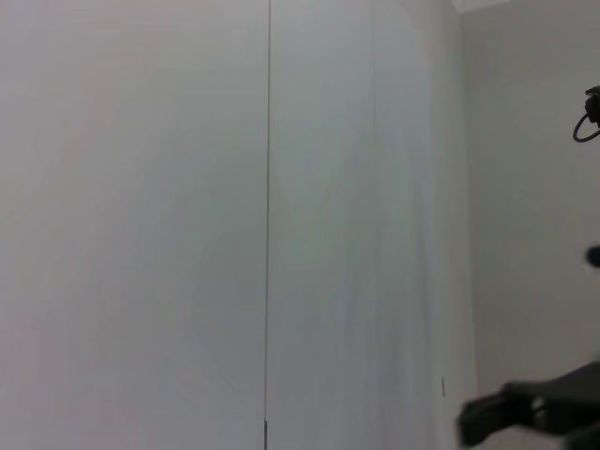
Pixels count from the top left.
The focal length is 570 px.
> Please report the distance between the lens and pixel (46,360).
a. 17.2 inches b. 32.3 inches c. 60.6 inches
a
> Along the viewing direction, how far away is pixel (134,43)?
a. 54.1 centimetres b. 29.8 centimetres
a
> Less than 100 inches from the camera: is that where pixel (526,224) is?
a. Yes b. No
a
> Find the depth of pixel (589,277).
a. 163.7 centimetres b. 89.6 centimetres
a
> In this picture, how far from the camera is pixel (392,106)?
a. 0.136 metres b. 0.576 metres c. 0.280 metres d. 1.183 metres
d
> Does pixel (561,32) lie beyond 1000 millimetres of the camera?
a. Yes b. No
a
